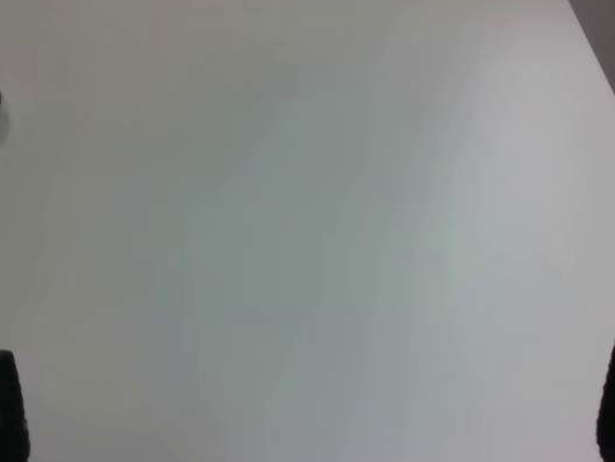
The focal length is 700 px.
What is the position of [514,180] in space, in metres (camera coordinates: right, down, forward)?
(0.131, -0.032, 0.449)

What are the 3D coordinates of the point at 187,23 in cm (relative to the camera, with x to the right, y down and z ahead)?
(-9.1, -15.7, 53.6)

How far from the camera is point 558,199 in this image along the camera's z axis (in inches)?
17.36

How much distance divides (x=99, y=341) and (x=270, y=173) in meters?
0.149

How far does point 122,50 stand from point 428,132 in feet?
0.756

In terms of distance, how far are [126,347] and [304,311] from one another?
97mm

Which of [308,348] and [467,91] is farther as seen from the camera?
[467,91]

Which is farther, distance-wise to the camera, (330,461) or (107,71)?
(107,71)

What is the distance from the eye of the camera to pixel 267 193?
0.438 metres

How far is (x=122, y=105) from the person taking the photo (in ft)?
1.580

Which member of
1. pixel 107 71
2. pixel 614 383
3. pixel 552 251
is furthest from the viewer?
pixel 107 71

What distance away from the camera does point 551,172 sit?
454 millimetres

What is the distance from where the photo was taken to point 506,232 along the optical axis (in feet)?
1.392

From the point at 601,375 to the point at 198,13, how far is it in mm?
381

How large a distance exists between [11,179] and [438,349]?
0.281m

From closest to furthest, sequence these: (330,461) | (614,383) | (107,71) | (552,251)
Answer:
(614,383)
(330,461)
(552,251)
(107,71)

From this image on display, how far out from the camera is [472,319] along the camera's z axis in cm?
38.8

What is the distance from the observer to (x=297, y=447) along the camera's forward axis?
341 mm

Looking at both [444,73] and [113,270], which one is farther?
[444,73]

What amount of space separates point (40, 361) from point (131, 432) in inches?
2.58

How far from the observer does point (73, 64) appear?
50.5 centimetres

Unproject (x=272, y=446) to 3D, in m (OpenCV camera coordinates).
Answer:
(-0.017, 0.105, 0.341)

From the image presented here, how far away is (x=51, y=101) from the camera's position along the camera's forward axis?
482 mm
